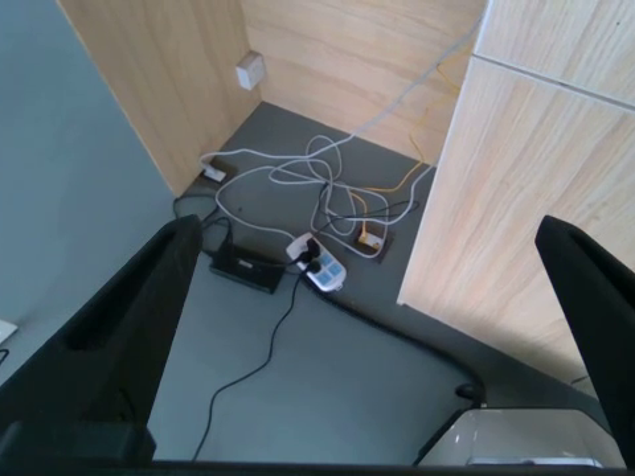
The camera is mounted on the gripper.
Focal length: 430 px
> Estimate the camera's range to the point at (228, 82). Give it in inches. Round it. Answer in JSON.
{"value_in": 48}
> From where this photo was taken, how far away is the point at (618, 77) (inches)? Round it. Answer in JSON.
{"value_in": 16}
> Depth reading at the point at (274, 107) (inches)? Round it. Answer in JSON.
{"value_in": 54}
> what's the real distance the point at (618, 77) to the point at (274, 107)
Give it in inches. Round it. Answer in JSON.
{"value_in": 43}
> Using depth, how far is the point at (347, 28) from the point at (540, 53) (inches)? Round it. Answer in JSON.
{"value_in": 28}
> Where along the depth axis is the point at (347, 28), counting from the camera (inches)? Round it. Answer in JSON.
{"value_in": 41}
